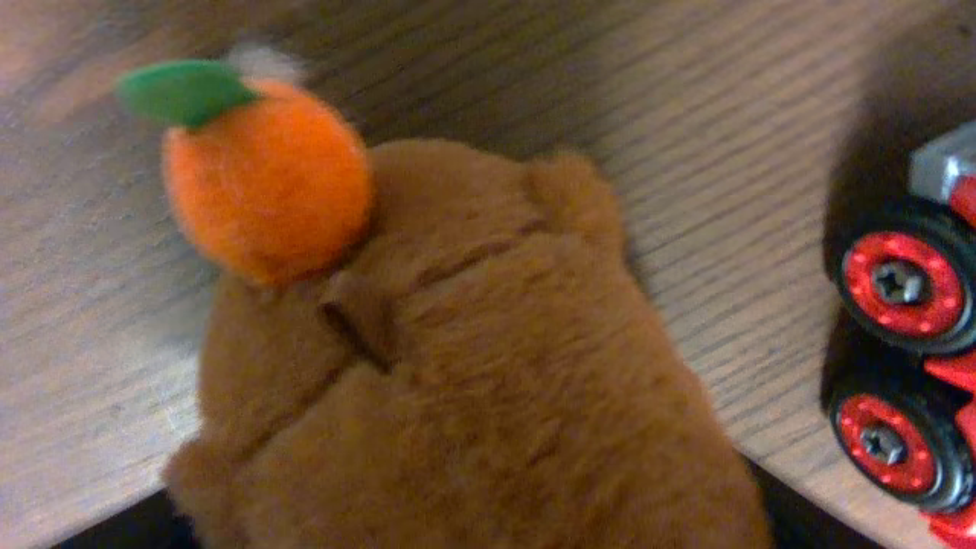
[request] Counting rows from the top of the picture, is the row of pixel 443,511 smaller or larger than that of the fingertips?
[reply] The row number is larger for pixel 443,511.
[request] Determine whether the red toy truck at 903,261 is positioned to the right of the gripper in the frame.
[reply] Yes
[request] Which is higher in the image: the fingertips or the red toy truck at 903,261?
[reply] In the image, the red toy truck at 903,261 appears higher than the fingertips.
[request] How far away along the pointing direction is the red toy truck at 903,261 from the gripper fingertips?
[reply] Close to 0.9 inches.
